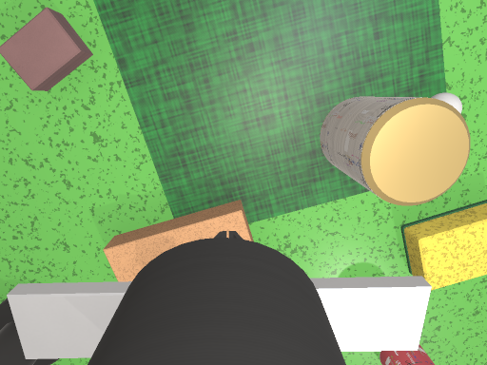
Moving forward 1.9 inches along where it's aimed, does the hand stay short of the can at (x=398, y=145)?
yes

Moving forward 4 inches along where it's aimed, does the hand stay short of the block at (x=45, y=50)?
yes

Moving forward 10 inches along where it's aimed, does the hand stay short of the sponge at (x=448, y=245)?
no

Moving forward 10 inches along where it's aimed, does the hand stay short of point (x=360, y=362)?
no

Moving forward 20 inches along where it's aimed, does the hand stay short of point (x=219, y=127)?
no

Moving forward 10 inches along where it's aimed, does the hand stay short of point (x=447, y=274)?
no

